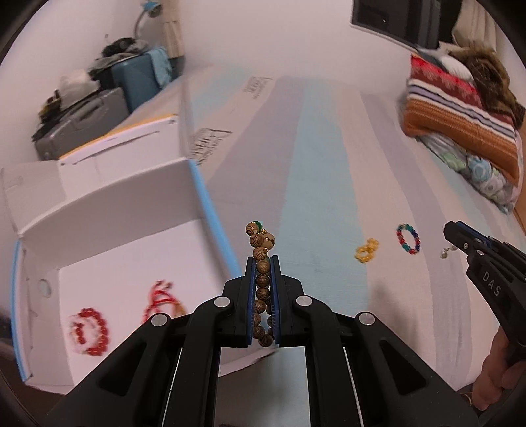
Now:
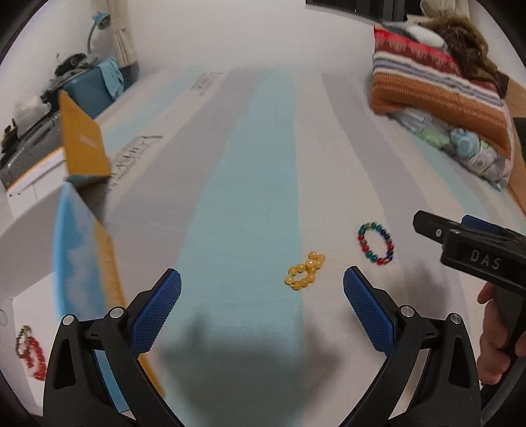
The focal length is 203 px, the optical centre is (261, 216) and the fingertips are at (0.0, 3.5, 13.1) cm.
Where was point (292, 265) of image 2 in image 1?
[358, 245]
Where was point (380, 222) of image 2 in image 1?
[411, 225]
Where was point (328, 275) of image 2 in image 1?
[381, 255]
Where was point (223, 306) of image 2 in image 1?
[314, 271]
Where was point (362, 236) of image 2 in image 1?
[400, 232]
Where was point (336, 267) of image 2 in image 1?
[385, 251]
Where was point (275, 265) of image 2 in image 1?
[346, 245]
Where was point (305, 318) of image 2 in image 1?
[370, 283]
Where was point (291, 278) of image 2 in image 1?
[359, 254]
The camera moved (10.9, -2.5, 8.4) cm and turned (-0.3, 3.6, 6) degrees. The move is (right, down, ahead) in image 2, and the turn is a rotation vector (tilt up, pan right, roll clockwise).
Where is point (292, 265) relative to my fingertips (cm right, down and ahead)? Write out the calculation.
In image 1: (358, 245)
Lens distortion: too large to triangulate
Estimated depth ~ 23.2 cm
Right of the camera ~ 3.6 cm
Down from the camera ~ 5.8 cm
Offset = (right, down, depth) - fingertips = (3.6, 5.8, 23.2) - (0.0, 3.5, 13.1) = (3.6, 2.3, 10.1) cm
Between the fingers? no
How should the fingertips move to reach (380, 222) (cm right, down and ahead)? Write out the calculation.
In image 1: (411, 225)
Lens distortion: too large to triangulate
Estimated depth ~ 28.0 cm
Right of the camera ~ 18.8 cm
Down from the camera ~ 1.0 cm
Offset = (right, down, depth) - fingertips = (18.8, 1.0, 28.0) - (0.0, 3.5, 13.1) = (18.8, -2.5, 14.9) cm
Between the fingers? no
